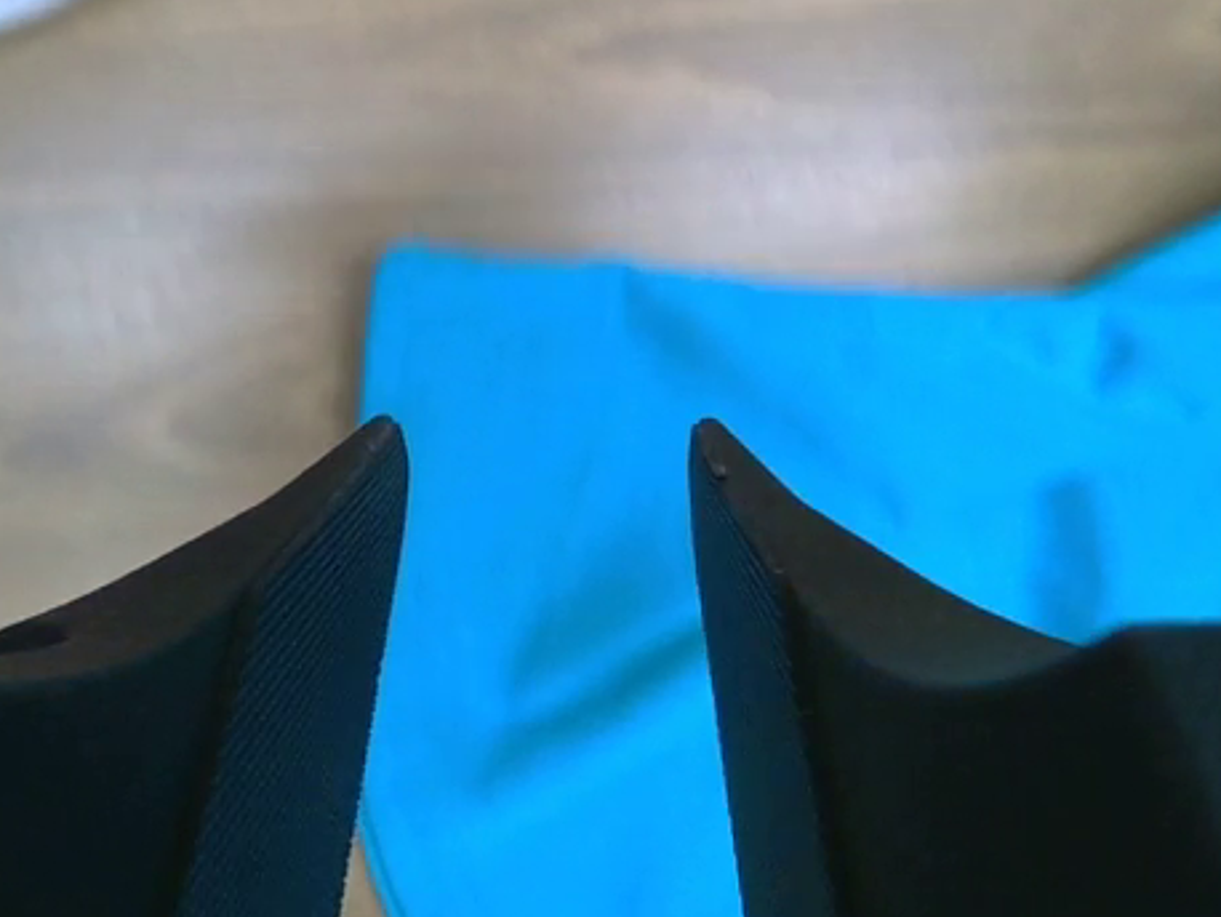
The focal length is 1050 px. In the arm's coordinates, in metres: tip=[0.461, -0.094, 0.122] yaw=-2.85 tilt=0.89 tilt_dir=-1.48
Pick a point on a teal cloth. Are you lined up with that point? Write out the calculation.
Teal cloth: at (1193, 435)
Spot straight below the gripper: (462, 386)
Gap right in the image ≈ 0.208 m
Gap up in the image ≈ -0.019 m
Image right, in the arm's axes = (cos(yaw), sin(yaw)) = (cos(-2.85), sin(-2.85)) = (-0.958, -0.287)
Image up, in the arm's axes = (-sin(yaw), cos(yaw)) = (0.287, -0.958)
Move = gap right × image right + gap up × image up = 0.208 × (-0.958, -0.287) + (-0.019) × (0.287, -0.958) = (-0.205, -0.041) m
New position = tip + move = (0.461, -0.094) + (-0.205, -0.041) = (0.256, -0.135) m
Length of the move = √((-0.205)² + (-0.041)²) = 0.209 m
Lined up (within 0.02 m)? 0.209 ≥ 0.02, so no
